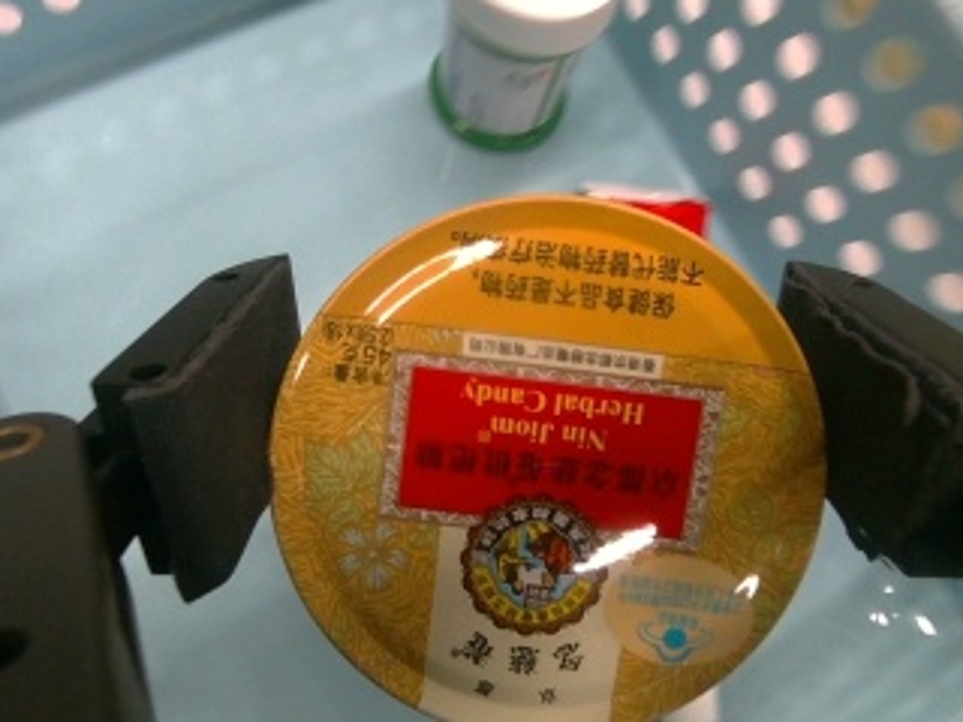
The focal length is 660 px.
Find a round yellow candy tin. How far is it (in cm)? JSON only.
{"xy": [546, 446], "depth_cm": 7.8}
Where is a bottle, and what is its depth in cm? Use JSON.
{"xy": [507, 61], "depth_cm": 14.8}
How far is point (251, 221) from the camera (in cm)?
17.3
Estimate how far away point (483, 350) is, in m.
0.078
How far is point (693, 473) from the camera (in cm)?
7.8
